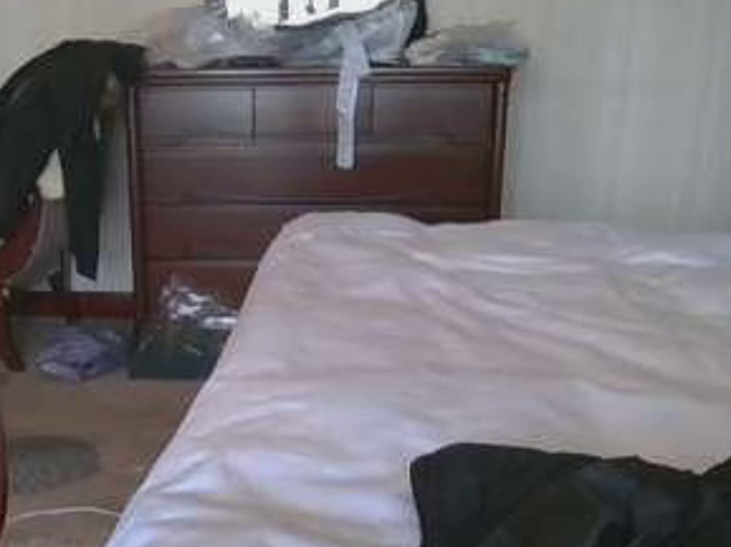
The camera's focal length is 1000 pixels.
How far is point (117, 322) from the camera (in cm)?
345.9
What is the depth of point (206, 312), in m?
3.189
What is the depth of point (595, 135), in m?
3.414
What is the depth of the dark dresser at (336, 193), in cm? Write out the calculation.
Actual size ≈ 114.2 cm
Edge pixels: (132, 193), (499, 193)
Size in pixels = 499 - 132 = 367 px
Depth = focal length · actual size / size in pixels = 1000 · 114.2 / 367 = 311.2 cm
